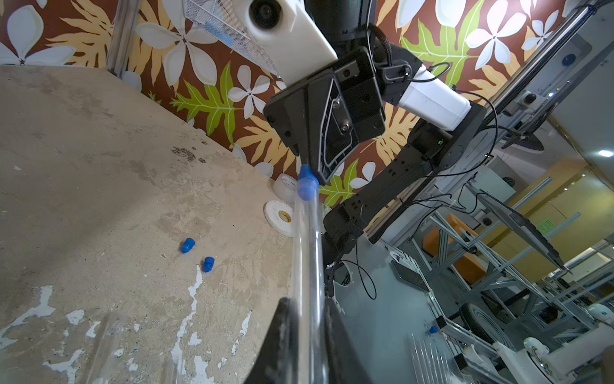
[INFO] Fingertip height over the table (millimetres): 253
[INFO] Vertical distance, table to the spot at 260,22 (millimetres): 330
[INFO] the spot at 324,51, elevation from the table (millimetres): 344
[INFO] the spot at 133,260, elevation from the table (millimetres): 0
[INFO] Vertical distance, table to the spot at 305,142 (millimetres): 290
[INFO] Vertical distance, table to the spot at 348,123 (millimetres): 314
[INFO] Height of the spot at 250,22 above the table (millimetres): 326
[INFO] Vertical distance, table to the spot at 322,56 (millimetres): 341
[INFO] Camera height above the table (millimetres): 326
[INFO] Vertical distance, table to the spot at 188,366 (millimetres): 0
